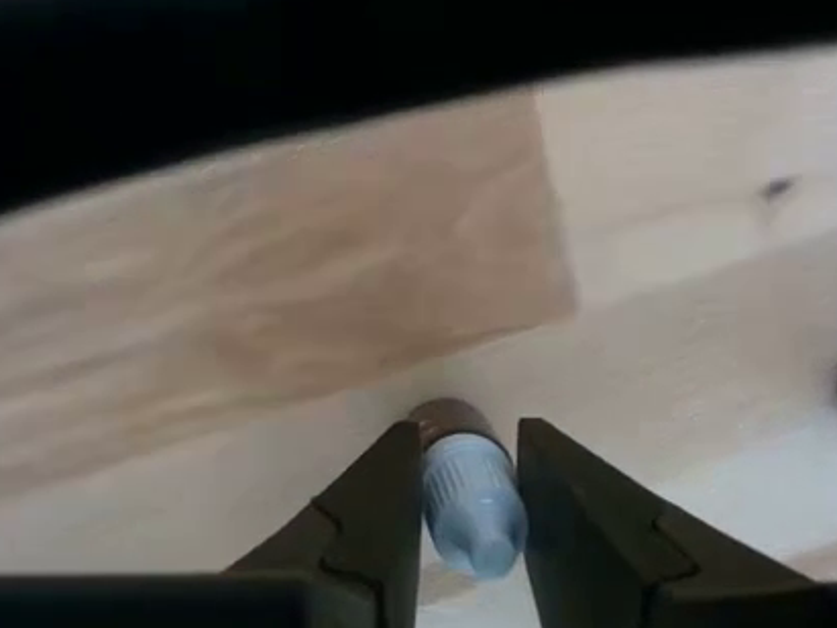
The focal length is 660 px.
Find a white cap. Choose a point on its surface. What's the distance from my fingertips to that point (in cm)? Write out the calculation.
Where the fingertips would meet: pixel (476, 454), depth ≈ 11.0 cm
White cap: pixel (477, 522), depth ≈ 9.1 cm
Ahead = object depth - fingertip depth = 9.1 - 11.0 = -1.9 cm
Right of the fingertips ≈ -0.2 cm
Down from the fingertips ≈ 0.6 cm
Total distance = √(ahead² + right² + down²) = √((-1.9)² + (-0.2)² + 0.6²) = 2.0 cm
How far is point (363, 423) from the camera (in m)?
0.133
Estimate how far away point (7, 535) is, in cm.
12.5
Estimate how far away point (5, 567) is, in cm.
12.6
